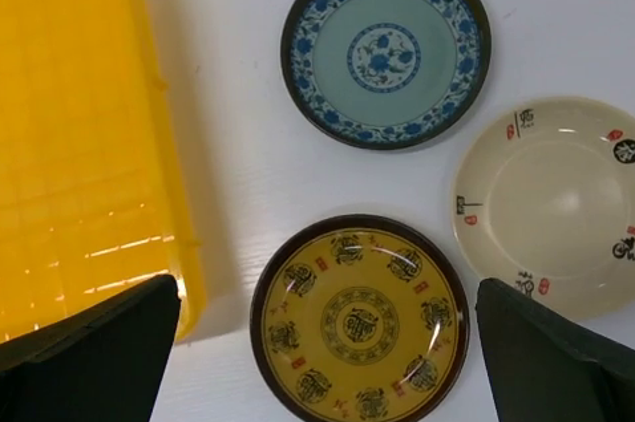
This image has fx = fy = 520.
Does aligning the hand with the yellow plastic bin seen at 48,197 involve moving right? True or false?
false

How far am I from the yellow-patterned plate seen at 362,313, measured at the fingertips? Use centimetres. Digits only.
23

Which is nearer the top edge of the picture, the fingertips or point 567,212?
point 567,212

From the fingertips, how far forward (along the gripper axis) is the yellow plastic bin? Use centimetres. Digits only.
20

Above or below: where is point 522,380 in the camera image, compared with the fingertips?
below

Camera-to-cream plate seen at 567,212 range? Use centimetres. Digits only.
36

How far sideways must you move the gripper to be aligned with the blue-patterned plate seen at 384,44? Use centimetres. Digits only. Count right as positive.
3

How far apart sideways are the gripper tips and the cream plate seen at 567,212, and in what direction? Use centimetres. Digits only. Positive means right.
16

